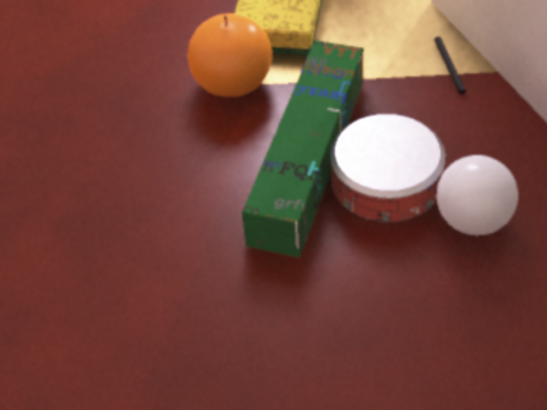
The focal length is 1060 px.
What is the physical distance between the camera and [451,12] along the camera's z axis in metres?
0.922

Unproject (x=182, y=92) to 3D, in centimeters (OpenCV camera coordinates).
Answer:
(-7.7, -9.5, 89.0)

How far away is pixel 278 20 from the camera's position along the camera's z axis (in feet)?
2.966

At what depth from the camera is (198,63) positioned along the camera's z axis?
84.5 cm

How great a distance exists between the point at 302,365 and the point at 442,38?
1.145 feet

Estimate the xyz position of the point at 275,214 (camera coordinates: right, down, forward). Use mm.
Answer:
(1, 6, 744)

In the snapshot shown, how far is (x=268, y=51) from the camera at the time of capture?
0.855m

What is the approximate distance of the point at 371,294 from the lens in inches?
29.26

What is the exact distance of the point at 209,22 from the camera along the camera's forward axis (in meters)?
0.853

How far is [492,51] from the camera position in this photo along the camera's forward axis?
2.887 feet

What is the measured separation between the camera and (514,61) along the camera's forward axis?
855 mm

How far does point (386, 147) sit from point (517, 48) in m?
0.148
